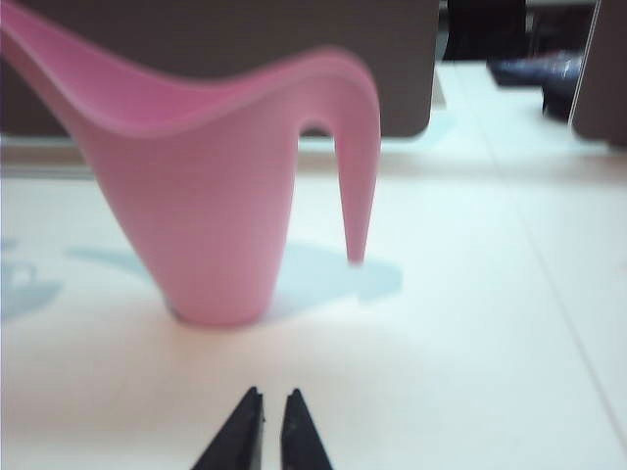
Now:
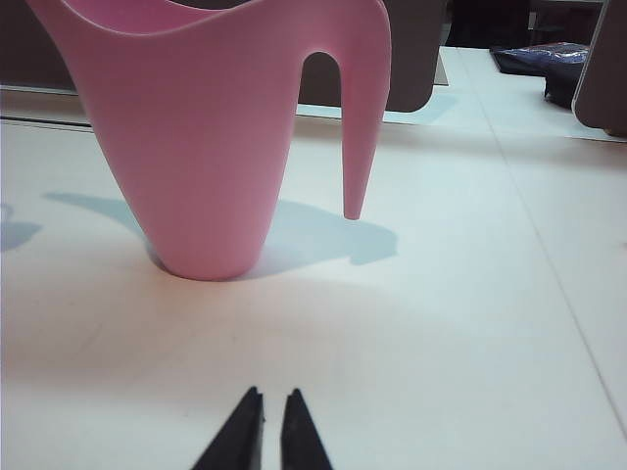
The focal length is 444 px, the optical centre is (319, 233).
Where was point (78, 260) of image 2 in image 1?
[100, 317]
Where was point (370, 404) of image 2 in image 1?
[381, 449]
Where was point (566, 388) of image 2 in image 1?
[570, 421]
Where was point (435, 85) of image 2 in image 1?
[433, 108]
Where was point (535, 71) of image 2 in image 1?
[533, 83]
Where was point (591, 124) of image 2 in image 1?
[589, 136]
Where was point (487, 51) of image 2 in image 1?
[484, 64]
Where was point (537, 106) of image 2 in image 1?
[535, 121]
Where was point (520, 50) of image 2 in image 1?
[517, 65]
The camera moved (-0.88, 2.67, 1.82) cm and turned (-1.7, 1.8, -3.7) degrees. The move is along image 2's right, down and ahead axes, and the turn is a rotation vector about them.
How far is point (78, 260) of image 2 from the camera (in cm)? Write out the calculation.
Same point in image 1: (100, 317)
Lens distortion: small
Corrected for the turn = (100, 317) rotated by (1.7, -1.8, 3.7) degrees = (79, 290)
Shift in y = 290 - 260 = 30 px
Pixels from centre = 290 - 233 = 57 px
Depth = (focal length × move down - pixels from centre × move ahead) / shift = (444 × 2.67 - 57 × 1.82) / 30 = (1185.48 - 103.74) / 30 = 1081.74 / 30 = 36.1 cm
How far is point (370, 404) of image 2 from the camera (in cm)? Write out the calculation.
Same point in image 1: (381, 449)
Lens distortion: small
Corrected for the turn = (381, 449) rotated by (1.7, -1.8, 3.7) degrees = (353, 435)
Shift in y = 435 - 404 = 31 px
Pixels from centre = 435 - 233 = 202 px
Depth = (focal length × move down - pixels from centre × move ahead) / shift = (444 × 2.67 - 202 × 1.82) / 31 = (1185.48 - 367.64) / 31 = 817.84 / 31 = 26.4 cm
